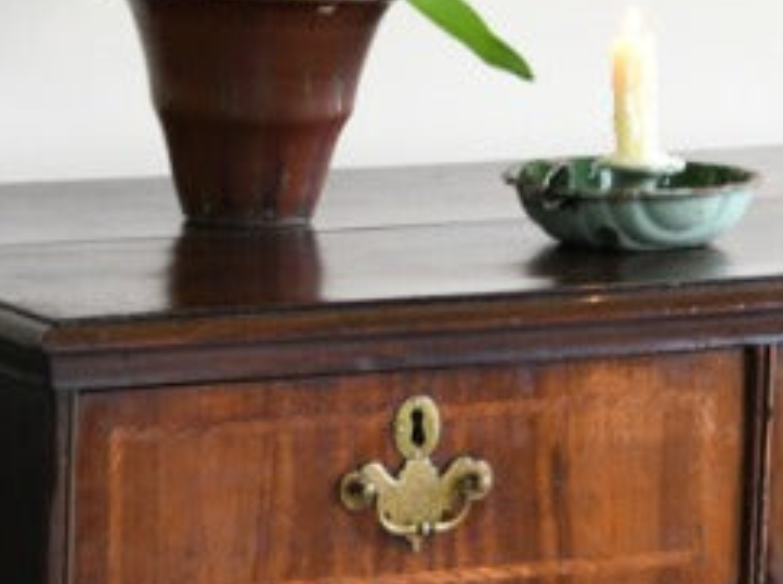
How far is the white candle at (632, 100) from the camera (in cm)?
282.8
